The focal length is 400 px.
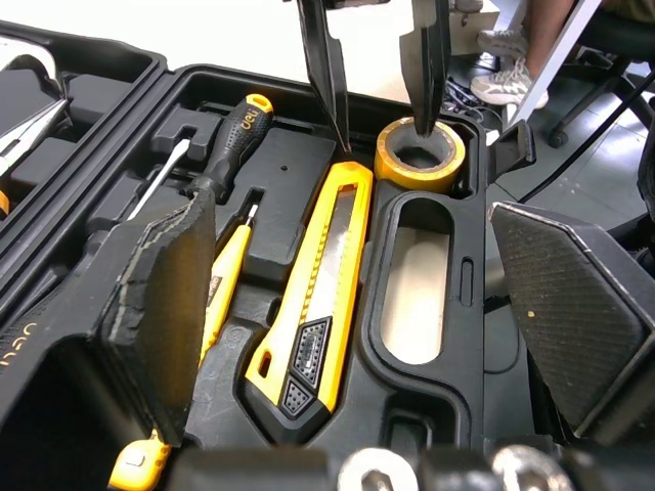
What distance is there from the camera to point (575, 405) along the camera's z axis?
0.070 meters

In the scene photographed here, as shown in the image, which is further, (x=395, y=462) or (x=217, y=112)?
(x=217, y=112)

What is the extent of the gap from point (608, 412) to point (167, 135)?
22.2cm

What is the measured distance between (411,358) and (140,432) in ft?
0.393

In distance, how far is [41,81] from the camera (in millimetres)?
230

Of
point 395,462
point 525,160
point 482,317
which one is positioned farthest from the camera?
point 525,160

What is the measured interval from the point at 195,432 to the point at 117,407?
8.2cm

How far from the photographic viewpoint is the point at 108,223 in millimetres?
183

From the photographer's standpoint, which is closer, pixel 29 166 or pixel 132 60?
pixel 29 166

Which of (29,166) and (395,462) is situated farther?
(29,166)

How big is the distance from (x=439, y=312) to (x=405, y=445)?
6.1cm

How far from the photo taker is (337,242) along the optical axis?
0.625ft

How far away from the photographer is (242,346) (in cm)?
15.4

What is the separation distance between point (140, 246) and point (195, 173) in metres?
0.166

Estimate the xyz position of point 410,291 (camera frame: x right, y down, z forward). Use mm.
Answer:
(39, 22, 189)

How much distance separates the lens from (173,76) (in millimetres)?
241

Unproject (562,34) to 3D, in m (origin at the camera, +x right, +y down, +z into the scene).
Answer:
(0.671, -0.604, 1.135)

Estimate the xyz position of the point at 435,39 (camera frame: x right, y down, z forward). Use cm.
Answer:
(5.0, -9.5, 18.4)

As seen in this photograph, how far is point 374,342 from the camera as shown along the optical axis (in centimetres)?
15.3

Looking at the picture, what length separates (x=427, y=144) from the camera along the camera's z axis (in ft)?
0.739

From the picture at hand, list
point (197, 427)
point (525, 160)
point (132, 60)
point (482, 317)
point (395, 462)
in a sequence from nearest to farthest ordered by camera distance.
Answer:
point (395, 462) → point (197, 427) → point (482, 317) → point (525, 160) → point (132, 60)

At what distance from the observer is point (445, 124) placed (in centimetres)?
23.2
